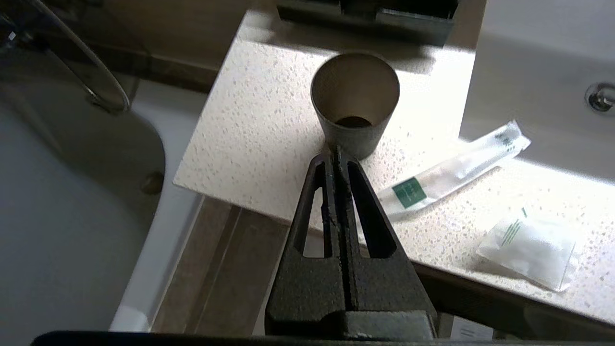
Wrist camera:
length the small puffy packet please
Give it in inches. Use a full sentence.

The span of the small puffy packet along its longest direction is 3.5 in.

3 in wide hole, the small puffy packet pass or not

yes

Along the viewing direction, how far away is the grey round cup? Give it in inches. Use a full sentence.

The distance from the camera to the grey round cup is 12.5 in.

